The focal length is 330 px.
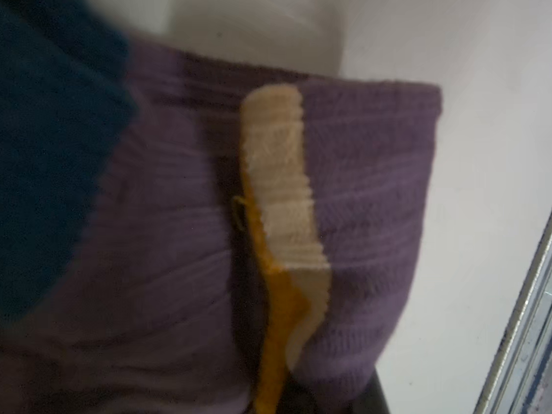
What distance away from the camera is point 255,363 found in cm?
9.4

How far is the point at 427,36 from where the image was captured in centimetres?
9.1

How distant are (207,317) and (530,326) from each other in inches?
8.34

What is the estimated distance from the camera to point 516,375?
200 millimetres

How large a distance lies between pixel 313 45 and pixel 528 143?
0.399 ft

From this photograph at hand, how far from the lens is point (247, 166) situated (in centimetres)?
6.5

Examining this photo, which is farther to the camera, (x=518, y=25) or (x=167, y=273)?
(x=518, y=25)

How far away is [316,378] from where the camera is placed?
0.071 meters

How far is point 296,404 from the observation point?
2.94 inches

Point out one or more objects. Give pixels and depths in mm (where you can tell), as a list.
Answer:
- purple sock [177,216]
- white desk [473,17]: 96 mm

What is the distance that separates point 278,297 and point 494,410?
0.216 meters

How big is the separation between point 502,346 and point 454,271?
93 mm

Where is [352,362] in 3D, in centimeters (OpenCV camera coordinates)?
(1.7, 3.1, 7.0)

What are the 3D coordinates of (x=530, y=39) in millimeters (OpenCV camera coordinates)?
(102, -63, 112)

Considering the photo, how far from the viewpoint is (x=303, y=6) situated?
0.075 m

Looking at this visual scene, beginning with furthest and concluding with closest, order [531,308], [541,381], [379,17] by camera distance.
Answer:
[541,381]
[531,308]
[379,17]

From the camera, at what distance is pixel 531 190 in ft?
0.483

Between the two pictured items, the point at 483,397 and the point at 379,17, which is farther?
the point at 483,397
